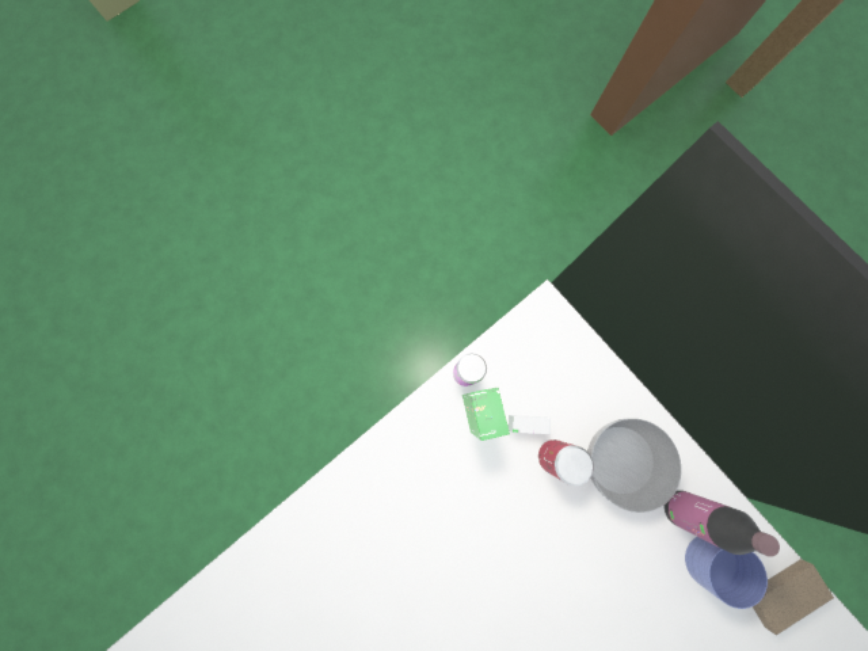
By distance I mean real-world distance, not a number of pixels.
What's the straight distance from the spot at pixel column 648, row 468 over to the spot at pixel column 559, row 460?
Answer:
approx. 241 mm
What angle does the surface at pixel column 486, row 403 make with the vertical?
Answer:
approx. 90 degrees
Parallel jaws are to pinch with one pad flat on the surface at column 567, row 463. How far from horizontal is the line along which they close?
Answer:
approx. 90 degrees
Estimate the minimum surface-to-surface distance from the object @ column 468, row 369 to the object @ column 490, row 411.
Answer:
approx. 14 mm
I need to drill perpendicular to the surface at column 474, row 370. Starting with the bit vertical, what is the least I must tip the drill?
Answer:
approx. 0 degrees
